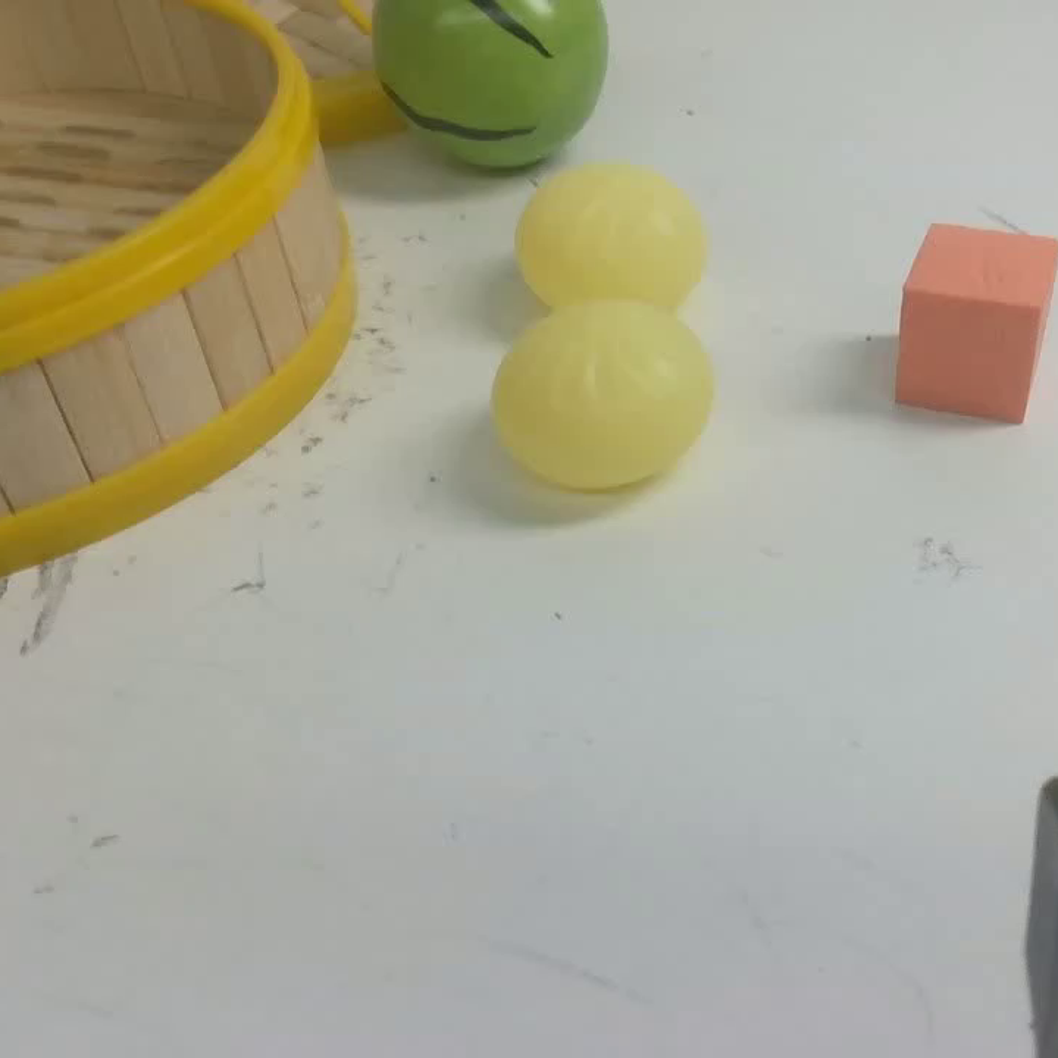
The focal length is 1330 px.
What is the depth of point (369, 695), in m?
0.296
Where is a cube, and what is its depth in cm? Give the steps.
Position in the image: (974, 303)
Endpoints: (956, 412), (989, 231)
Size in pixels = √((989 - 956)² + (412 - 231)²) = 184 px
True size ≈ 4.8 cm
Depth = focal length × true size / size in pixels = 1330 × 4.8 / 184 = 34.7 cm
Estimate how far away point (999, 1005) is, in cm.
23.7
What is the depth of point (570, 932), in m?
0.251
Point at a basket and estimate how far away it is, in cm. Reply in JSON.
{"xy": [47, 291], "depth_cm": 29.3}
